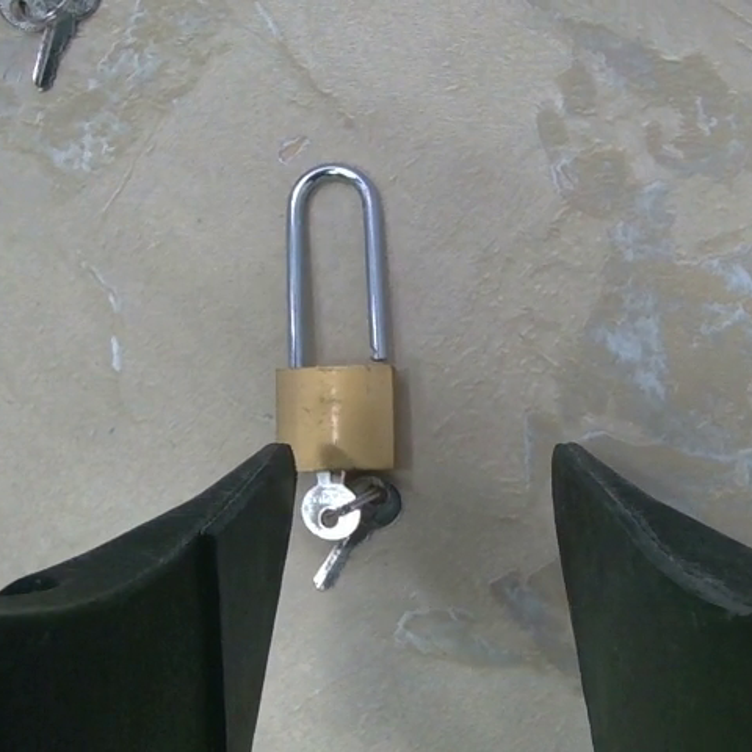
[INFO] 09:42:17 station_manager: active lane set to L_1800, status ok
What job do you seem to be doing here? Probably picking up a padlock
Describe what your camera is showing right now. A brass padlock with a long shackle and keys at its base lies on a worn, stained tan surface between two dark gripper fingers, with more keys at the top left corner.
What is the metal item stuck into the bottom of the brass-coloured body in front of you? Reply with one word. Key
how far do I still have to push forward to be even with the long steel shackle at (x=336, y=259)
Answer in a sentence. The long steel shackle at (x=336, y=259) lies ahead of the gripper tips, along the gripper axis, by 5.8 cm.
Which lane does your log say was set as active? L_1800
